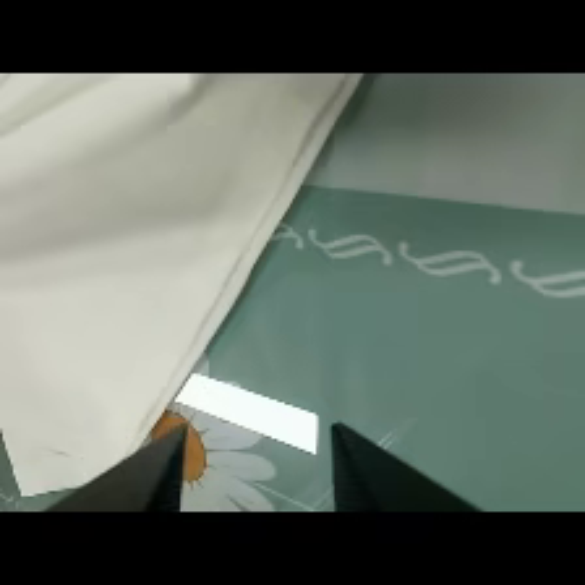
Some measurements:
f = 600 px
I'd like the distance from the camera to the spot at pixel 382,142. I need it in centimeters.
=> 19.5
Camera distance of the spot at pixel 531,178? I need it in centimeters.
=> 17.2
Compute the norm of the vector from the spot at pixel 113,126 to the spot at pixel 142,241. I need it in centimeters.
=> 5.2
